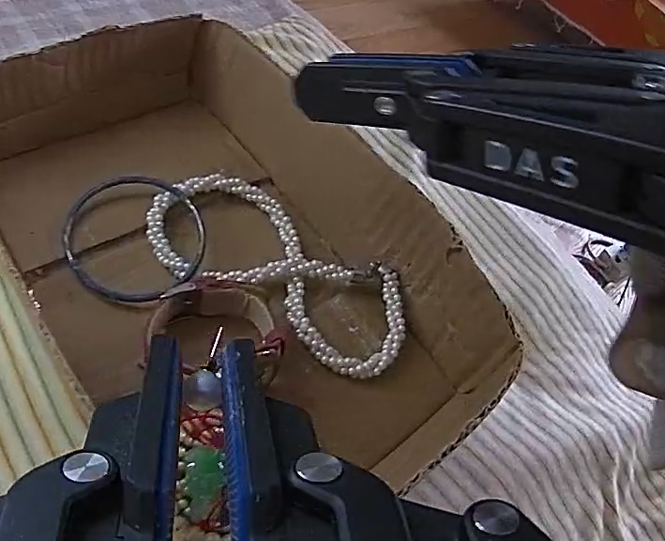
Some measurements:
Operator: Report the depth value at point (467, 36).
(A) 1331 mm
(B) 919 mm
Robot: A
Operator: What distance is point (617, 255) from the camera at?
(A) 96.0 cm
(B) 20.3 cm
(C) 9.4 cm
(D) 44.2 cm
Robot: A
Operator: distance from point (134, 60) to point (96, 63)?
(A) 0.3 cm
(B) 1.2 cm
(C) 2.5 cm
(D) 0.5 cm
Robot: C
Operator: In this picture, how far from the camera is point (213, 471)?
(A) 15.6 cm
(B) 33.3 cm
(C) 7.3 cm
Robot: A
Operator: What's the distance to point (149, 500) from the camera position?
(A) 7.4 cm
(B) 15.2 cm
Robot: A
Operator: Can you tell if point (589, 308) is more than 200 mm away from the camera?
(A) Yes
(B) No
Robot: A
